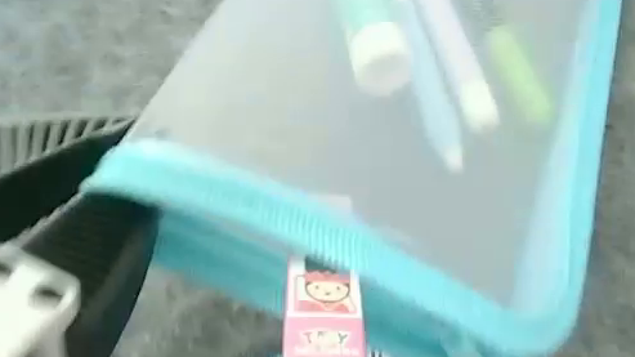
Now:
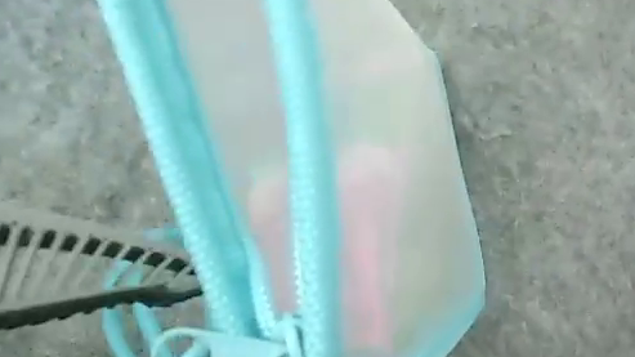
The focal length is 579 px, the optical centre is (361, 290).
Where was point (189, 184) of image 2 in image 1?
moved
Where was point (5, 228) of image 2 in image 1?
moved
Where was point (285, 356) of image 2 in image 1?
moved
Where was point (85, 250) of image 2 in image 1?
moved
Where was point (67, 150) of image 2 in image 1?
hidden
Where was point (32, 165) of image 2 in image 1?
hidden
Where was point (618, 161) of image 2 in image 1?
out of view
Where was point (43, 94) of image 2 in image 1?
hidden
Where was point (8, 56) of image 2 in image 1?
out of view
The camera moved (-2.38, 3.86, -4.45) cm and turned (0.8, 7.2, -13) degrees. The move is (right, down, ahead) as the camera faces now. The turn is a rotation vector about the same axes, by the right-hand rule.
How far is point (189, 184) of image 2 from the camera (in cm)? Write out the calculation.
In image 1: it moved, so can't triangulate
Depth by eye ≈ 9.6 cm
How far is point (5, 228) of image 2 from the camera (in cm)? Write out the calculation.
In image 1: it moved, so can't triangulate
Depth by eye ≈ 10.5 cm
